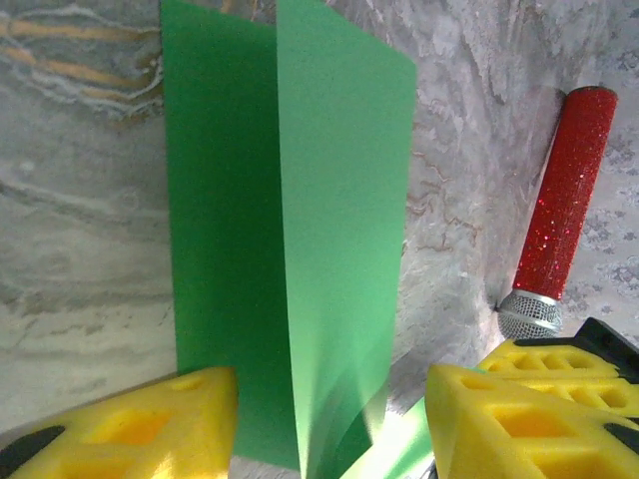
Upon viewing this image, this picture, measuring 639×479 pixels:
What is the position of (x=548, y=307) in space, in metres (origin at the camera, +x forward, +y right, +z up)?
(0.315, 0.182, -0.055)

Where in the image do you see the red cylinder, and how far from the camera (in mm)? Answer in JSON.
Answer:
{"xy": [563, 200], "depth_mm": 325}

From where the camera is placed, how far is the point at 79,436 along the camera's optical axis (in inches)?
2.43

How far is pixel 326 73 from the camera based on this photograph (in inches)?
3.96

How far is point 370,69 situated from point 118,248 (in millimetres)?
87

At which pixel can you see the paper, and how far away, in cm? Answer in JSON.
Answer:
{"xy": [229, 248], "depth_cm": 9.6}

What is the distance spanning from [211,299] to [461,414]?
60 millimetres

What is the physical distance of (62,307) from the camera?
0.07 metres

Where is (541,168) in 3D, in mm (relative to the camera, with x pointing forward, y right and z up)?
(348, 195, 65)

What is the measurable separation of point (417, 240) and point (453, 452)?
115 mm

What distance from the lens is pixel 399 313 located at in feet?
0.61

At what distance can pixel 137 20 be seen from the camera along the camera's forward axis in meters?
0.07

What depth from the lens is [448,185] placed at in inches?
7.62

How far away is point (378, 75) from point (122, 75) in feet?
0.26

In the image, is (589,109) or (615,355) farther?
(589,109)

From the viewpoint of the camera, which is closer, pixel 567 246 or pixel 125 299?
pixel 125 299

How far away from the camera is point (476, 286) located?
280 millimetres

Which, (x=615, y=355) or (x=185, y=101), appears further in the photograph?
(x=615, y=355)

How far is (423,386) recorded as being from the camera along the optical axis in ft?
0.80
